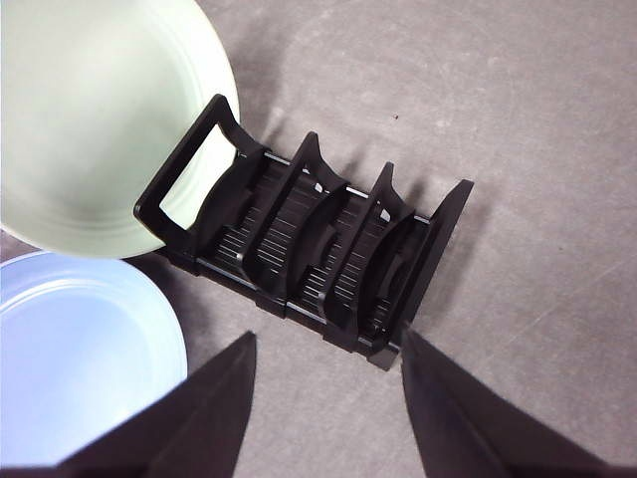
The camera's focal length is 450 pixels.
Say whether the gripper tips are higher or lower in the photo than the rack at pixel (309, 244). Lower
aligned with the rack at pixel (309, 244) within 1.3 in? No
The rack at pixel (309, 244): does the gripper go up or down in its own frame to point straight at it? Down
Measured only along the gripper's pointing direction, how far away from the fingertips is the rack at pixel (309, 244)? 202 mm
